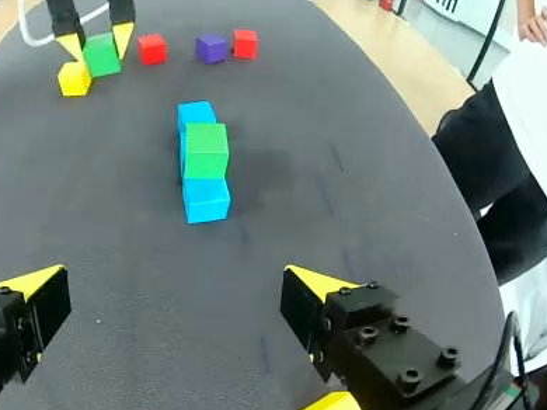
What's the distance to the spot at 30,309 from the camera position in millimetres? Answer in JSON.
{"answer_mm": 59}

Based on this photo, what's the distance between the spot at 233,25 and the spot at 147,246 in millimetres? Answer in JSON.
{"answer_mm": 401}

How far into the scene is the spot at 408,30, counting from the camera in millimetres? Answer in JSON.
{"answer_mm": 3042}

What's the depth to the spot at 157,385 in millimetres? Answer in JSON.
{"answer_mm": 156}

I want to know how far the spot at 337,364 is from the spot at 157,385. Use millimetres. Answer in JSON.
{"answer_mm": 141}

